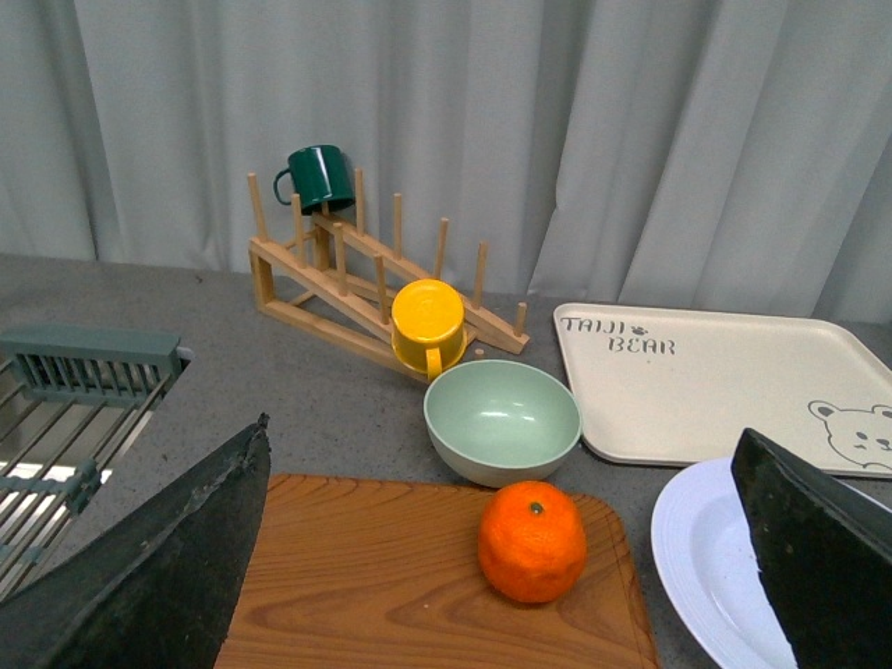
Q1. Suppose the plate located at 704,556 gets bumped rightward in the photo. Does that move it toward the centre?
A1. No

Q2. Poking the plate located at 704,556 so it moves toward the image's vertical centre line: right or left side?
A2. Right

